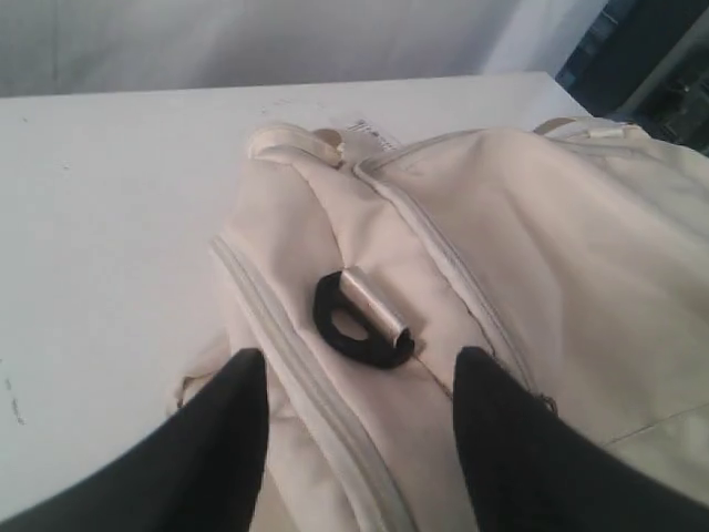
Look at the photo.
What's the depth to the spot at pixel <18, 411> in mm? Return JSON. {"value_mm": 287}
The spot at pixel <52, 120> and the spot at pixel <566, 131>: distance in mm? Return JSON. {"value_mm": 410}
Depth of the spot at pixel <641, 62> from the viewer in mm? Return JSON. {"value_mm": 2016}
